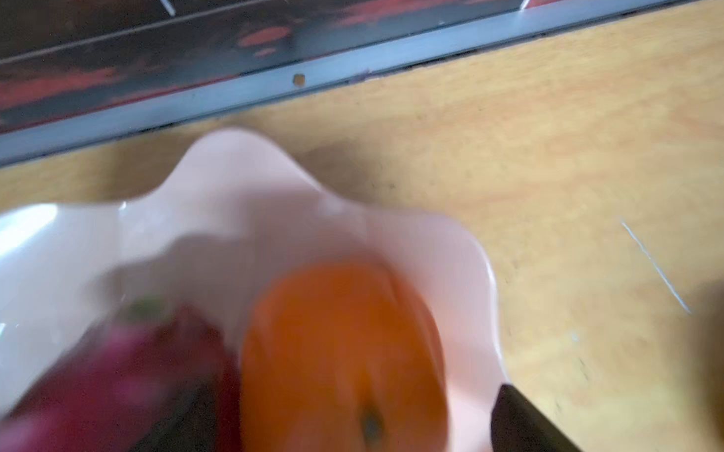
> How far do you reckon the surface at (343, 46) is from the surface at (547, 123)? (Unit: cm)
13.5 cm
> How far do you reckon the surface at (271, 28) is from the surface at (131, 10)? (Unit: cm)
6.9 cm
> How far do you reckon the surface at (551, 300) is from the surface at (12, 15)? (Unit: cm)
28.8 cm
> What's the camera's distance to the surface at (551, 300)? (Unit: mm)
183 mm
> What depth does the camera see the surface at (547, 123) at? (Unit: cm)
20.8 cm
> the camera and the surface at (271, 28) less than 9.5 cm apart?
no
